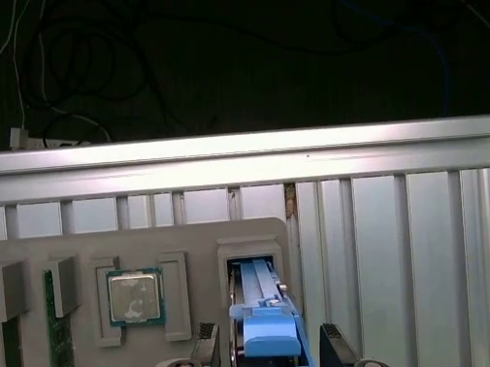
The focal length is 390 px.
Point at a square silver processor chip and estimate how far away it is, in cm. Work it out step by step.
Location: (137, 296)
Edge pixels: (107, 299), (162, 295)
Size in the image = √((162 − 107)² + (299 − 295)²) = 55 px
Physical size ≈ 3.7 cm
Depth = focal length × physical size ÷ size in the image = 390 × 3.7 ÷ 55 = 26.2 cm
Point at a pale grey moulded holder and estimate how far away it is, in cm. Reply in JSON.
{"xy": [36, 254], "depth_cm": 26.0}
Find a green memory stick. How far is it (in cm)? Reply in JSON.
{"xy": [57, 332], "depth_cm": 24.5}
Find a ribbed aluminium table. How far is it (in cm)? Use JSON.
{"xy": [404, 245], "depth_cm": 27.6}
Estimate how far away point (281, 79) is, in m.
1.100
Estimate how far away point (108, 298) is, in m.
0.253
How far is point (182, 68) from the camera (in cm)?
109.4
